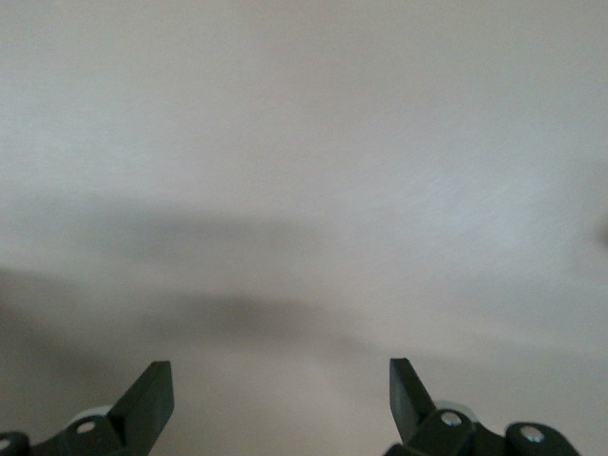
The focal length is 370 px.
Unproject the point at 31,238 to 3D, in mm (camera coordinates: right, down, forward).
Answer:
(-205, 8, 276)

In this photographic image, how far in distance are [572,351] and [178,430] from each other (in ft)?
0.981

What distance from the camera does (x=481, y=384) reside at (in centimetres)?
26.9

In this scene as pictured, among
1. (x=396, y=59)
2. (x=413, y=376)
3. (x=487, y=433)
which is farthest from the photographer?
(x=396, y=59)

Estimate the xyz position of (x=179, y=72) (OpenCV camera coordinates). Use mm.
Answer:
(-90, -113, 269)

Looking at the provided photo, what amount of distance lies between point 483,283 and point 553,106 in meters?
0.137

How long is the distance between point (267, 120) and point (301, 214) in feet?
0.236

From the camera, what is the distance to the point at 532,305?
0.874 ft

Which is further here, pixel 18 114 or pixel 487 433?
pixel 18 114

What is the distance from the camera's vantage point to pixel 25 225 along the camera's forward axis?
276 mm

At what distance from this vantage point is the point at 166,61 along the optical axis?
269 millimetres

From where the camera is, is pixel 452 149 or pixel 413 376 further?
pixel 452 149

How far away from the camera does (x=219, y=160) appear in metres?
0.270

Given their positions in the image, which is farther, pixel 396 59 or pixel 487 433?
pixel 396 59

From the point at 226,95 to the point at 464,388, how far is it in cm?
27.7

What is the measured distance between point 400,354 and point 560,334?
11.8 cm

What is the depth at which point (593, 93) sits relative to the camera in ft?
0.852

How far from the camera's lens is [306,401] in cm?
27.4

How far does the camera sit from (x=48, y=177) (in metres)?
0.274

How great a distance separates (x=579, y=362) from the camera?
26.7 cm

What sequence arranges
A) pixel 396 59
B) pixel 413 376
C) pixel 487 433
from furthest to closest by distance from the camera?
pixel 396 59
pixel 413 376
pixel 487 433

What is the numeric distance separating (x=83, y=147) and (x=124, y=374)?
0.566ft

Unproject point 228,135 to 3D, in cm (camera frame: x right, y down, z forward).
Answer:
(-5.5, -6.7, 26.9)
